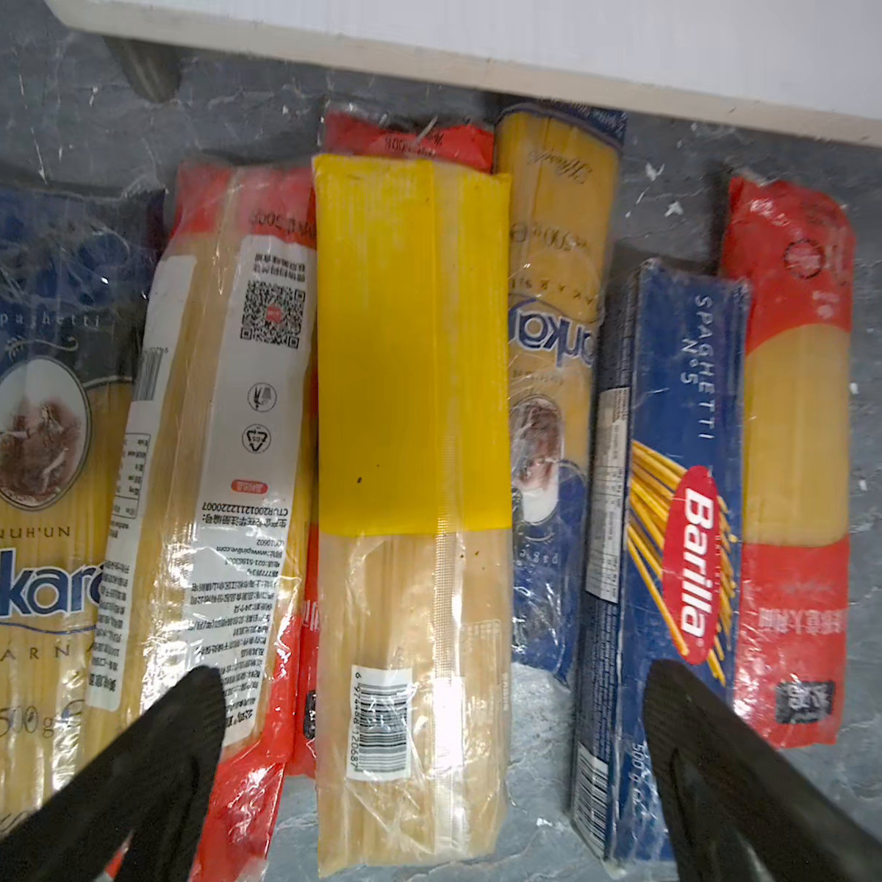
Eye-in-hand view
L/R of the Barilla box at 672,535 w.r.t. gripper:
right
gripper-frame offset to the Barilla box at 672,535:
right by 0.111 m, down by 0.060 m, forward by 0.119 m
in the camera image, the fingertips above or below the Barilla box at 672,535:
below
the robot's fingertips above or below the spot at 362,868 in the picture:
above
